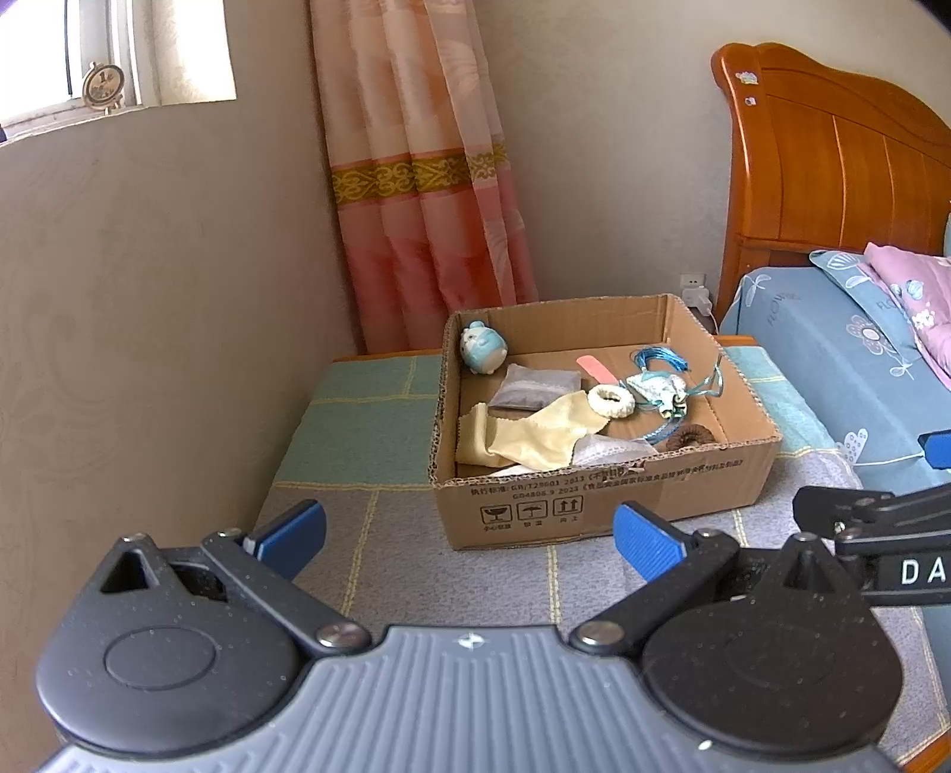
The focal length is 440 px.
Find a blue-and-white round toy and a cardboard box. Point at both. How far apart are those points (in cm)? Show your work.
Blue-and-white round toy: at (483, 350), depth ≈ 44.6 cm
Cardboard box: at (483, 511), depth ≈ 28.9 cm
Offset in the image plane ≈ 12.4 cm
Depth offset = 44.6 - 28.9 = 15.7 cm
Distance = √(offset in the image plane² + depth offset²) = √(12.4² + 15.7²) = 20.0 cm
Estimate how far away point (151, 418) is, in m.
0.262
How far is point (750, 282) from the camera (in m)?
0.925
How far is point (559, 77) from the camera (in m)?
0.861
